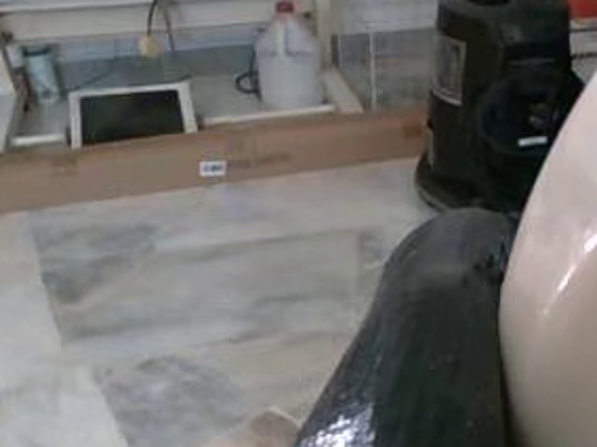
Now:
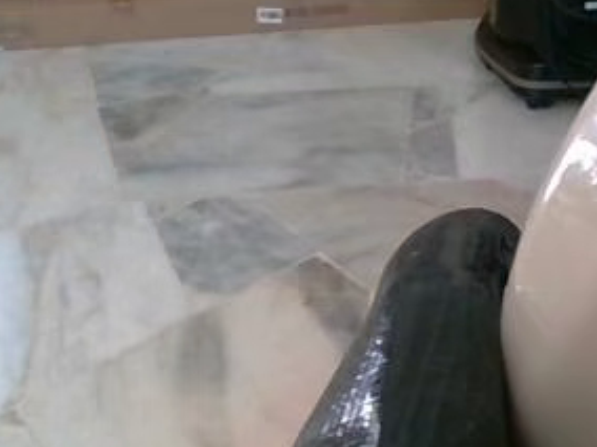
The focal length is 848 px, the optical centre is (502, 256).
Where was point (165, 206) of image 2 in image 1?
[111, 370]
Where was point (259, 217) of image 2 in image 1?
[209, 373]
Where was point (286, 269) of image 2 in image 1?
[239, 426]
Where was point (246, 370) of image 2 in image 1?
out of view
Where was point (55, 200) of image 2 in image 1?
out of view
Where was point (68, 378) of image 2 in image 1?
out of view
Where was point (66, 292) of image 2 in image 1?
out of view
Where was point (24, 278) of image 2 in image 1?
out of view
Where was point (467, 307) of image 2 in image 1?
on the gripper
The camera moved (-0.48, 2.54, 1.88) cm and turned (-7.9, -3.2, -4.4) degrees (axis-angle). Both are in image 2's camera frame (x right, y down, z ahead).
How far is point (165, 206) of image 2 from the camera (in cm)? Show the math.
In image 1: (111, 370)
Lens distortion: small
With the camera's turn undone = (111, 370) rotated by (7.9, 3.2, 4.4) degrees = (166, 224)
Shift in y = 224 − 206 = 18 px
Pixels from centre = 224 − 256 = -32 px
Depth = (focal length × move down − pixels from centre × move ahead) ÷ shift = (848 × 2.54 − (-32) × 1.88) ÷ 18 = (2153.92 − (-60.16)) ÷ 18 = 2214.08 ÷ 18 = 123.0 cm
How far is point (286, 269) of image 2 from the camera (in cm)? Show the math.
In image 1: (239, 426)
Lens distortion: small
With the camera's turn undone = (239, 426) rotated by (7.9, 3.2, 4.4) degrees = (286, 287)
Shift in y = 287 − 269 = 18 px
Pixels from centre = 287 − 256 = 31 px
Depth = (focal length × move down − pixels from centre × move ahead) ÷ shift = (848 × 2.54 − 31 × 1.88) ÷ 18 = (2153.92 − 58.28) ÷ 18 = 2095.64 ÷ 18 = 116.4 cm
